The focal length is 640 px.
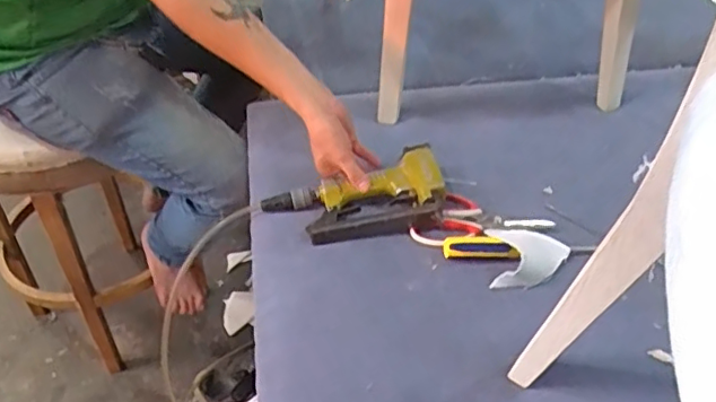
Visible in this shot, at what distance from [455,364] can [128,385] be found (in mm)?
1042

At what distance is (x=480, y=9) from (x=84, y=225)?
1.256 m

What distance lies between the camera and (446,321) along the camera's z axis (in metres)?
0.765

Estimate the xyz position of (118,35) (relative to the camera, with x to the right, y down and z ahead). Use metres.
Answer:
(-0.399, -0.275, 1.062)

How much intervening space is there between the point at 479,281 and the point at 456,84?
44.8cm

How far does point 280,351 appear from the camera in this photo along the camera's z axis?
732 mm

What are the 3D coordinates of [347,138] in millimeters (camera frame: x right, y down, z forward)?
(-15, -86, 875)

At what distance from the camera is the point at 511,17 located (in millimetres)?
1286

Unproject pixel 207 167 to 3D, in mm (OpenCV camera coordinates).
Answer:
(-238, -53, 1011)

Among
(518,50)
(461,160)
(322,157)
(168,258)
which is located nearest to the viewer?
(322,157)

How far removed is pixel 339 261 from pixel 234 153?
0.287 meters

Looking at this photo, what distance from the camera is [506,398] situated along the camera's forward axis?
689mm

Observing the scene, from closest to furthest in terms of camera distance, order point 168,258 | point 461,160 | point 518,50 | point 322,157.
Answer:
point 322,157
point 461,160
point 518,50
point 168,258

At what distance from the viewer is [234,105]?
140.4 cm

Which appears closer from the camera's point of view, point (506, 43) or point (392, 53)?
point (392, 53)

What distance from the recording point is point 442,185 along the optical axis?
0.868m

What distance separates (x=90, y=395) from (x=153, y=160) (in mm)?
733

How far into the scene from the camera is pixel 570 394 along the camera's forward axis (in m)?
0.691

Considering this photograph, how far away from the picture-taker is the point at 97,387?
1.475 meters

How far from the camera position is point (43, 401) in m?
1.438

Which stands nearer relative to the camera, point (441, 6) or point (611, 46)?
point (611, 46)

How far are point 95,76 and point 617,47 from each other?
2.687ft

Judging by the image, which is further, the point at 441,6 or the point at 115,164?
the point at 441,6
